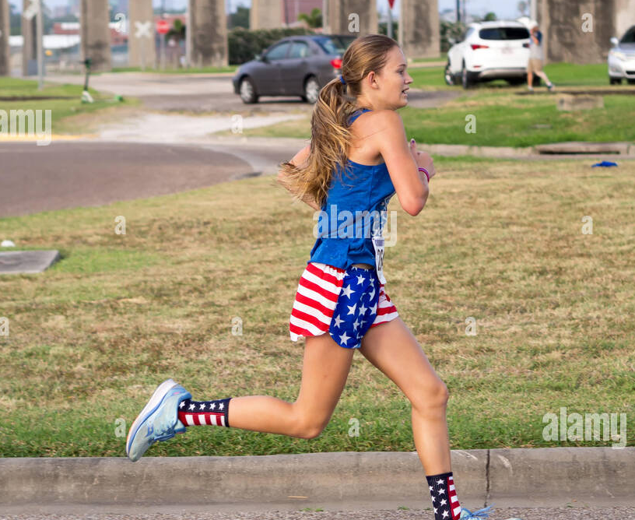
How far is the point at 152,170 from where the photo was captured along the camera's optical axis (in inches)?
823

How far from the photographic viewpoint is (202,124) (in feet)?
101

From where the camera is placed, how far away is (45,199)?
698 inches

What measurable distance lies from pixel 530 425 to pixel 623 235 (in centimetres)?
618

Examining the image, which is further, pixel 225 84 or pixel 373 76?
pixel 225 84

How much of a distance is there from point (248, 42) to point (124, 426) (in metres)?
67.0

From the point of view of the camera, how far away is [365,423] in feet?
21.4

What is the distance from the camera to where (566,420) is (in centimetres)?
638

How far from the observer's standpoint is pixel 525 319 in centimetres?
905

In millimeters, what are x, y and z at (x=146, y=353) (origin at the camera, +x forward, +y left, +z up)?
(8399, 1072, -584)

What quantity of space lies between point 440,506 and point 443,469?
0.45 ft

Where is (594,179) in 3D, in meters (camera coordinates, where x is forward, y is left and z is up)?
(16.38, -3.43, 1.00)

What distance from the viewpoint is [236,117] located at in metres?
30.4

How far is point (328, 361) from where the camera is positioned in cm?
487

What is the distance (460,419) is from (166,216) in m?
8.80

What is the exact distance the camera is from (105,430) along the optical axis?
6502 mm

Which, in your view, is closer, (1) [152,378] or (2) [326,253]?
(2) [326,253]

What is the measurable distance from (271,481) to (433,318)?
351cm

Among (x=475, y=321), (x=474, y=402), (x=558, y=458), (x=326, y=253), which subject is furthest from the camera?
(x=475, y=321)

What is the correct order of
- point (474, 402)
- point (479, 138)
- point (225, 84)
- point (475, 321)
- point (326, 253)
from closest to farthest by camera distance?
point (326, 253), point (474, 402), point (475, 321), point (479, 138), point (225, 84)

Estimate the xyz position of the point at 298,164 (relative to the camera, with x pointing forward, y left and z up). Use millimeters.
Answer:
(4915, 70, 351)

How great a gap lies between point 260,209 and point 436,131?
9.44 meters

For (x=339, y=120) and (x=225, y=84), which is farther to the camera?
(x=225, y=84)
